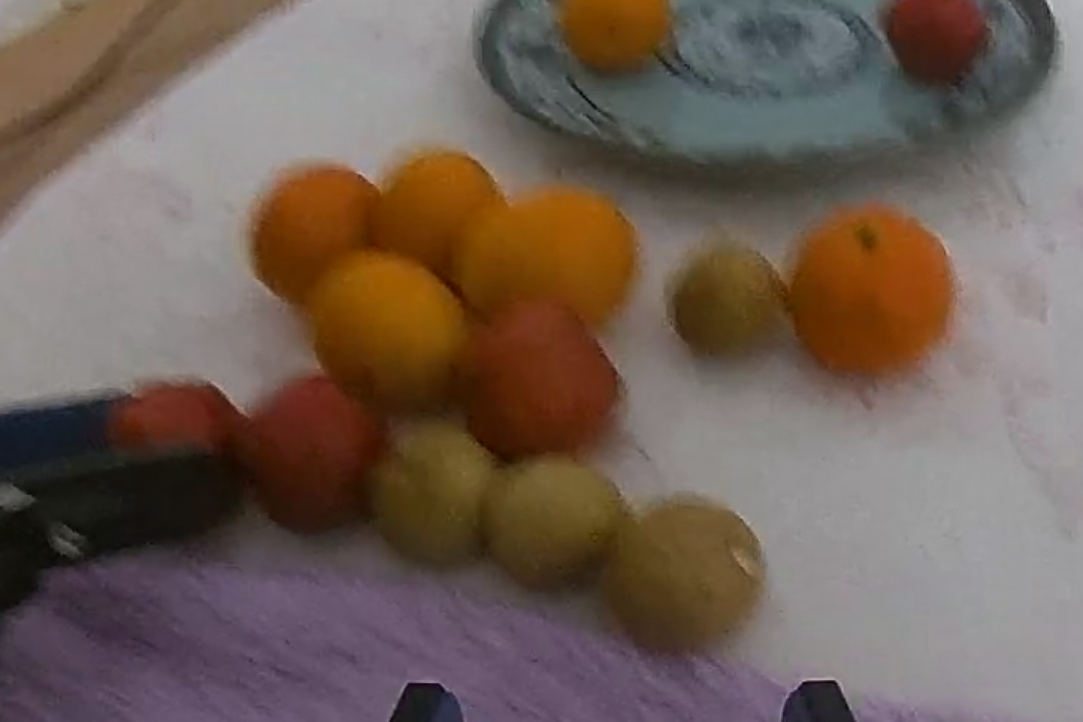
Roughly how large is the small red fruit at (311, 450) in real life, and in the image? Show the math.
Real size: about 3.0 cm
Edge pixels: (285, 527), (334, 384)
Size in pixels = sqrt((334 - 285)^2 + (527 - 384)^2) = 151 px
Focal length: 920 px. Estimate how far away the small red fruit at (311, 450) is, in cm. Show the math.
Distance from the camera = focal length * real size / size in pixels = 920 * 3.0 / 151 = 18.3 cm
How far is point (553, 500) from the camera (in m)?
0.16
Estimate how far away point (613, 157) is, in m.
0.24
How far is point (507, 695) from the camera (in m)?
0.15
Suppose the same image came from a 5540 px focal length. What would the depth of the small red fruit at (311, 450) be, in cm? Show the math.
Distance from the camera = focal length * real size / size in pixels = 5540 * 3.0 / 151 = 110.1 cm
